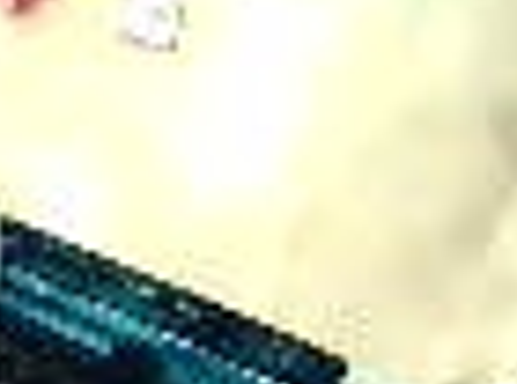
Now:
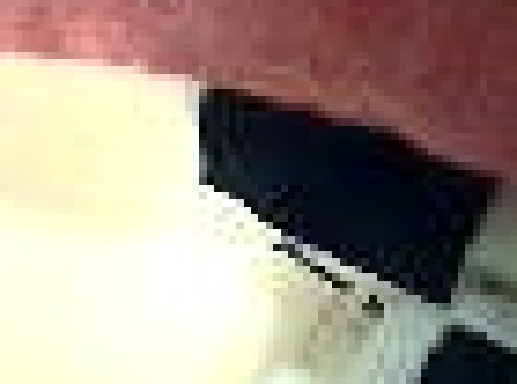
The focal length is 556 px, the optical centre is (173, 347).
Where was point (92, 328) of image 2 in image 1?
out of view
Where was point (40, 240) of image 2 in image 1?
out of view
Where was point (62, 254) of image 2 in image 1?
out of view
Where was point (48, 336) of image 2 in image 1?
out of view
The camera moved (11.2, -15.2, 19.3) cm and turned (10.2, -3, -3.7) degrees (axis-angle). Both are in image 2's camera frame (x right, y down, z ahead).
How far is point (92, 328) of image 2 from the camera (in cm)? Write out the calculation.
Same point in image 1: out of view, so can't triangulate
Estimated depth ≈ 10.1 cm
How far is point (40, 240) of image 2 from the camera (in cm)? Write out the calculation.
Same point in image 1: out of view, so can't triangulate
Estimated depth ≈ 10.4 cm
